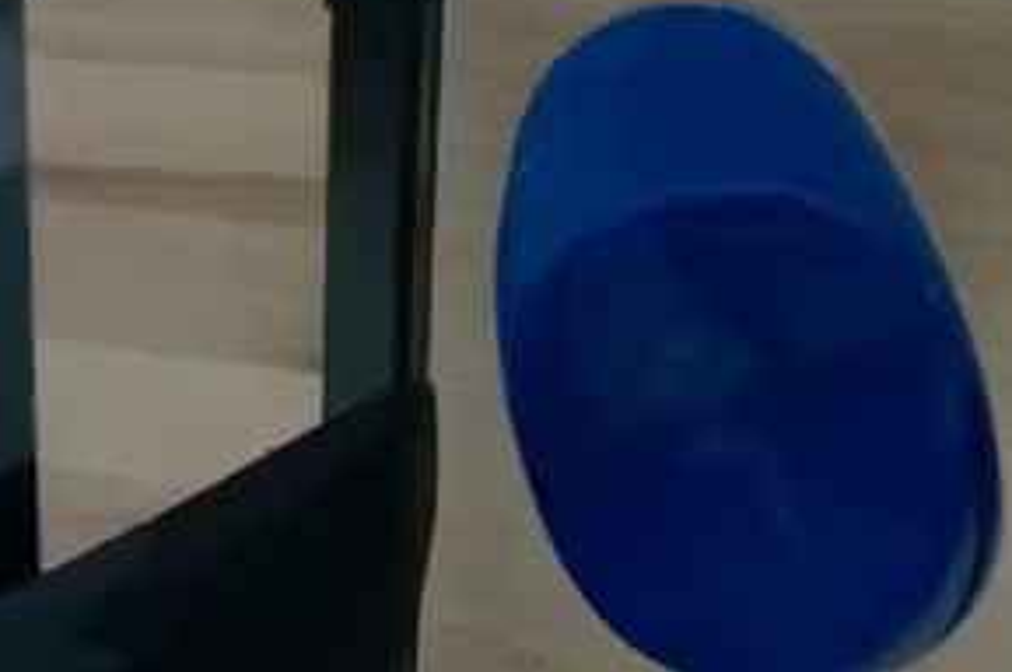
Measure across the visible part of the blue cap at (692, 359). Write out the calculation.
True span ≈ 3.8 cm
Edges: (509, 405), (954, 294)
Apparent span = √((954 - 509)² + (405 - 294)²) = 459 px
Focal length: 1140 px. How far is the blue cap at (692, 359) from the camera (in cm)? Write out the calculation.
Depth = focal length × true span / apparent span = 1140 × 3.8 / 459 = 9.4 cm
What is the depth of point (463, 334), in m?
0.190
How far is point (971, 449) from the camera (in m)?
0.095
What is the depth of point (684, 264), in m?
0.090
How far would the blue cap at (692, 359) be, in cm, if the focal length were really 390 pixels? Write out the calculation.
Depth = focal length × true span / apparent span = 390 × 3.8 / 459 = 3.2 cm
